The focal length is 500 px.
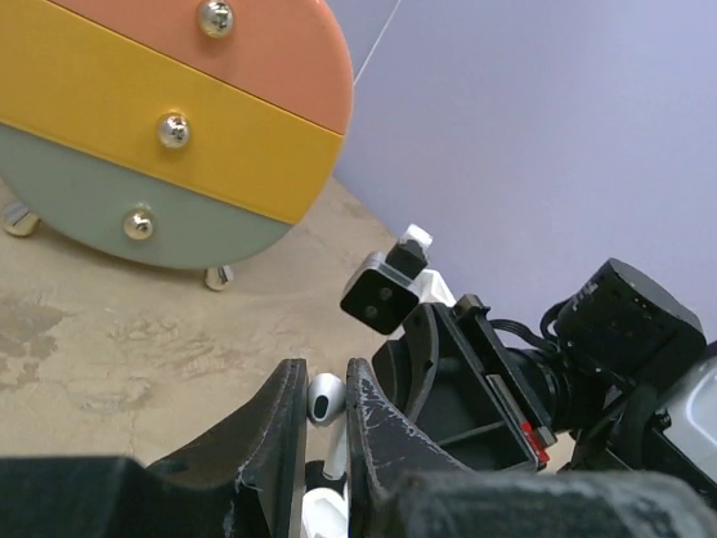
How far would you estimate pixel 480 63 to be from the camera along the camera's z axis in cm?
67.9

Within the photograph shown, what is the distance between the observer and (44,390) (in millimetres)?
287

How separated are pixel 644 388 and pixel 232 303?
31.6 centimetres

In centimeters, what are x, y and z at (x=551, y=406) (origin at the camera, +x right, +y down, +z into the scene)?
(11.0, 7.8, 28.3)

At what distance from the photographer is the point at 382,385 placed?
28.1cm

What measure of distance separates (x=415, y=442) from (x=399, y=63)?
2.475 ft

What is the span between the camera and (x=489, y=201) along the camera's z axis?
0.688 m

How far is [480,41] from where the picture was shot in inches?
26.61

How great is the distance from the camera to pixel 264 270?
500mm

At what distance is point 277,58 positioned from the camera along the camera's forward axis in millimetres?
320

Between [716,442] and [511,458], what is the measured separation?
122 mm

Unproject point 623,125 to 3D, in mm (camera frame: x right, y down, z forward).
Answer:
(305, -165, 581)

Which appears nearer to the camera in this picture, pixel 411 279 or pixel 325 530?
pixel 325 530

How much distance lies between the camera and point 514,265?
0.675m

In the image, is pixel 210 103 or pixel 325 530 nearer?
pixel 325 530

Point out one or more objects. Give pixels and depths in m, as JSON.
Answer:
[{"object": "grey-green drawer", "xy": [65, 204], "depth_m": 0.342}, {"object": "earbud", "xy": [323, 398], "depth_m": 0.134}, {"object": "salmon-orange drawer", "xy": [103, 10], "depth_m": 0.283}, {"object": "bright round knob", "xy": [214, 16], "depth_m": 0.289}, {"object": "yellow drawer", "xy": [77, 94], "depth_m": 0.301}]

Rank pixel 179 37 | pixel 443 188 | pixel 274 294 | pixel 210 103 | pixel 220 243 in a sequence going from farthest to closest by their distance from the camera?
pixel 443 188, pixel 274 294, pixel 220 243, pixel 210 103, pixel 179 37

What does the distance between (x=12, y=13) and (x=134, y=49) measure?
0.204 feet
